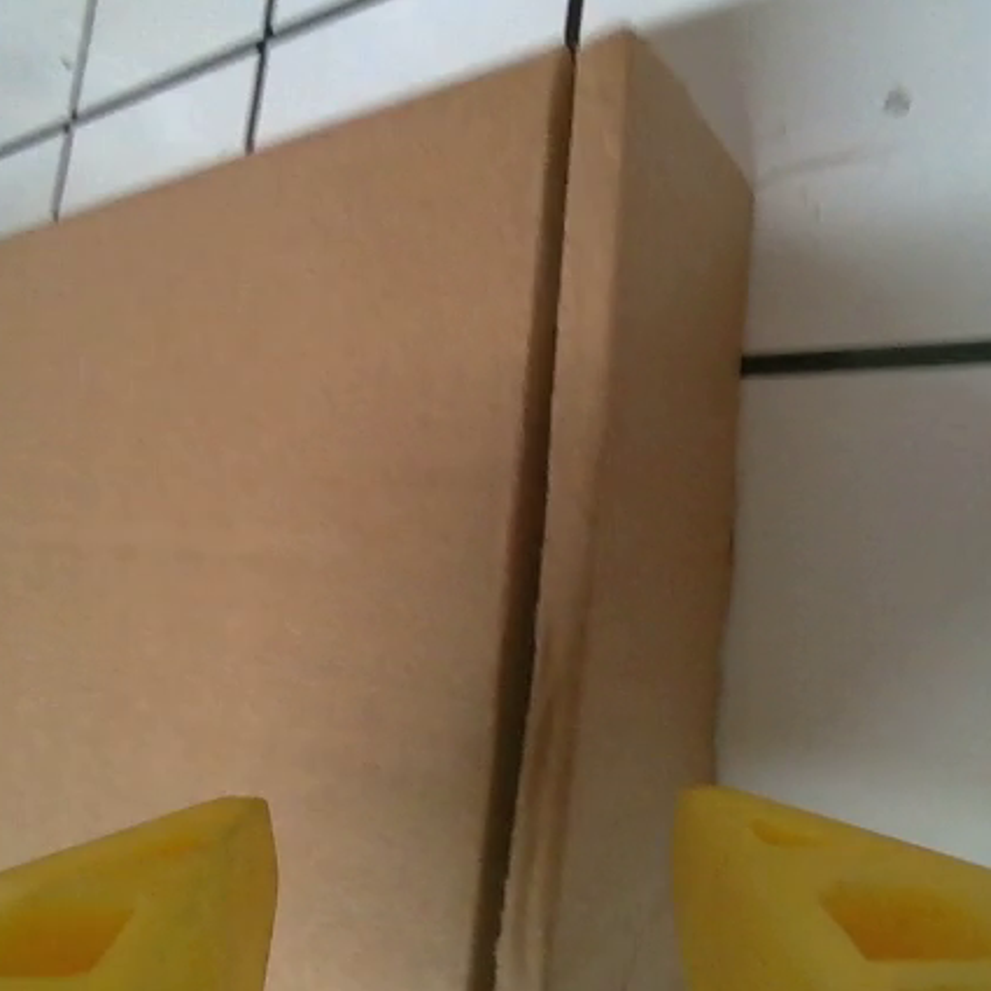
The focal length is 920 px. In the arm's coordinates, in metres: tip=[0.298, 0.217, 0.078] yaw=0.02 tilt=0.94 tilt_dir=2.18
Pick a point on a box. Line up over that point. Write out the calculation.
Box: at (173, 539)
Spot straight below the gripper: (555, 830)
Offset right in the image ~ -0.069 m
Offset up in the image ~ 0.043 m
Image right, in the arm's axes = (cos(yaw), sin(yaw)) = (cos(0.02), sin(0.02)) = (1.000, 0.020)
Image up, in the arm's axes = (-sin(yaw), cos(yaw)) = (-0.020, 1.000)
Move = offset right * image right + offset up * image up = -0.069 * (1.000, 0.020) + 0.043 * (-0.020, 1.000) = (-0.070, 0.042) m
Goal = tip + move = (0.298, 0.217) + (-0.070, 0.042) = (0.228, 0.259) m
Length of the move = sqrt((-0.070)**2 + 0.042**2) = 0.082 m
Lined up before moving (within 0.02 m)? 0.082 >= 0.02, so no
